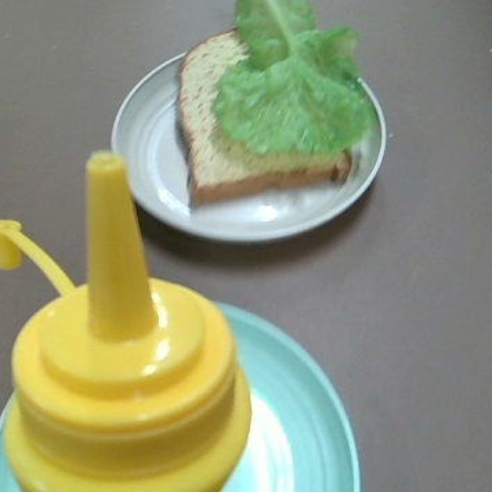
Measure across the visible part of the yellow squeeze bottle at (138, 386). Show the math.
Real span ≈ 4.9 cm
Opposite edges: (5, 446), (233, 345)
Span in the image = √((233 - 5)² + (446 - 345)²) = 249 px
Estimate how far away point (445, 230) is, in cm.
36.5
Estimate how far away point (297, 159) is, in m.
0.372
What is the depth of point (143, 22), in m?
0.494
